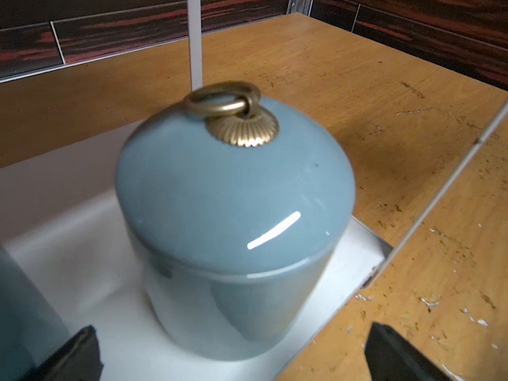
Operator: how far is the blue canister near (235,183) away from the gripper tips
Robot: 5.6 cm.
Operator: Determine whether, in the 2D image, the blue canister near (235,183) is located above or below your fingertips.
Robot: Above.
